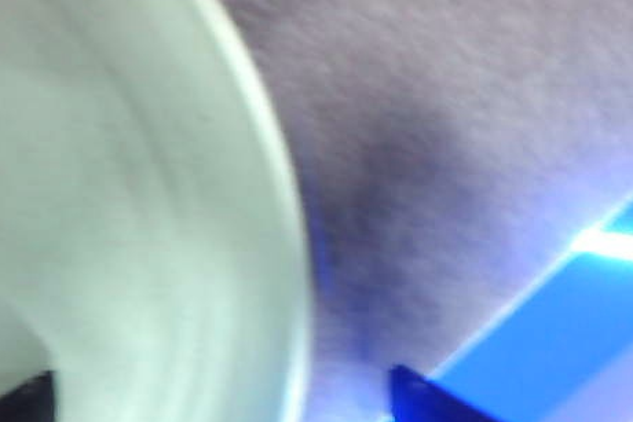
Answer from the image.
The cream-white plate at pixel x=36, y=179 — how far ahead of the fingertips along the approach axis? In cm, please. The cream-white plate at pixel x=36, y=179: 1 centimeter.
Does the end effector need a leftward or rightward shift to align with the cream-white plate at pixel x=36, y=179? Easy: left.
